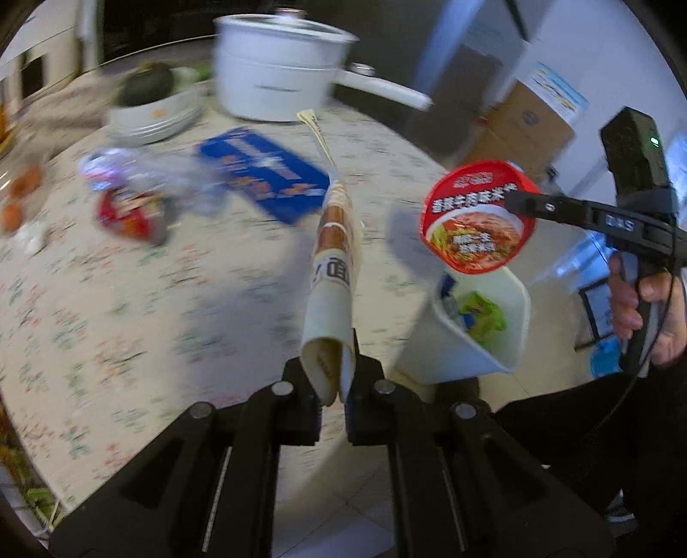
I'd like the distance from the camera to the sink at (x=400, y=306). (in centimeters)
I can't see the sink here.
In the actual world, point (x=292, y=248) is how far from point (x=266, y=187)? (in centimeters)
7.2 cm
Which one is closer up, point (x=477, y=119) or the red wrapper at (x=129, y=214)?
The red wrapper at (x=129, y=214)
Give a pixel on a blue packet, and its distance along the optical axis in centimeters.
(x=265, y=176), 27.1 cm
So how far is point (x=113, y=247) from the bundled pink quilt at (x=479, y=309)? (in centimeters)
I can't tell, because I don't see any bundled pink quilt.
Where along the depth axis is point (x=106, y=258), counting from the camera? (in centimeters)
19.1 cm
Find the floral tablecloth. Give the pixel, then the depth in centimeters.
(x=129, y=322), 17.5 cm
